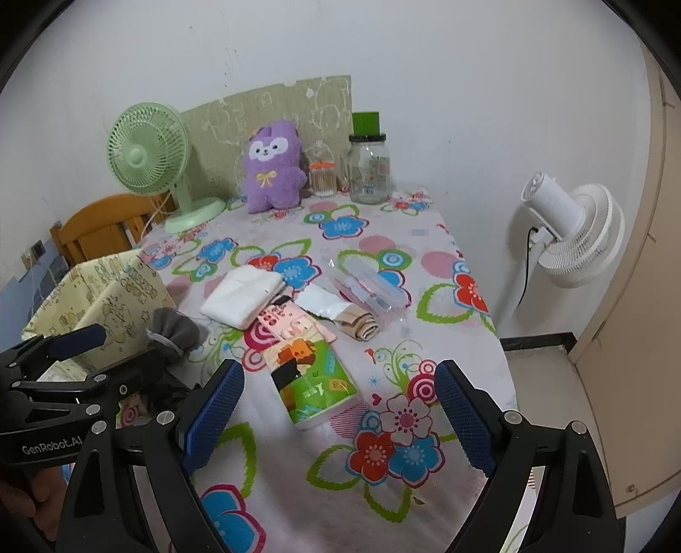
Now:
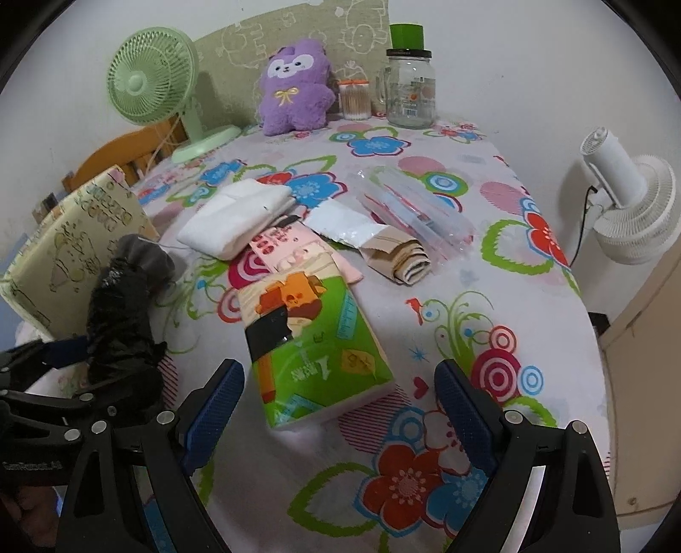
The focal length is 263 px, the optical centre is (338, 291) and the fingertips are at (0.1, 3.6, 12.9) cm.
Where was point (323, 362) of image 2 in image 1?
[319, 386]
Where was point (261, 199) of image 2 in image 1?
[261, 284]
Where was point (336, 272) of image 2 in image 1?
[321, 337]
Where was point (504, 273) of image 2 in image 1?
[432, 325]
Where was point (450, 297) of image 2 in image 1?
[393, 345]
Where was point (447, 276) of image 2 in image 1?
[391, 332]
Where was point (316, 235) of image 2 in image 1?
[304, 311]
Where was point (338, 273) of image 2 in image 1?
[322, 337]
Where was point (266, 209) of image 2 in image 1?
[267, 292]
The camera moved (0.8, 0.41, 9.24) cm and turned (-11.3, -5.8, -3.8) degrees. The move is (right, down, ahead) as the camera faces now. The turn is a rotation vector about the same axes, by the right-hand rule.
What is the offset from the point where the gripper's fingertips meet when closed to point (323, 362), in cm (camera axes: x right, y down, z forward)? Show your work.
In image 1: (319, 386)
Lens distortion: too large to triangulate
Estimated depth ≈ 9.8 cm
Right of the camera = (x - centre x) × depth / focal length = (323 - 338) × 9.8 / 263 = -0.6 cm
Down from the camera = (y - centre y) × depth / focal length = (362 - 291) × 9.8 / 263 = 2.6 cm
Offset = (right, down, depth) - fingertips = (-0.6, 2.6, 9.8) - (0.1, 3.6, 12.9) = (-0.7, -1.0, -3.1) cm
Between the fingers? maybe
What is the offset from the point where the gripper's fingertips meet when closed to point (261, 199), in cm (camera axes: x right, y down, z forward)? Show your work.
In image 1: (261, 284)
Lens distortion: too large to triangulate
Estimated depth ≈ 19.6 cm
Right of the camera ≈ -6.2 cm
Down from the camera ≈ -7.4 cm
Offset = (right, down, depth) - fingertips = (-6.2, -7.4, 19.6) - (0.1, 3.6, 12.9) = (-6.3, -11.0, 6.7) cm
Between the fingers? no
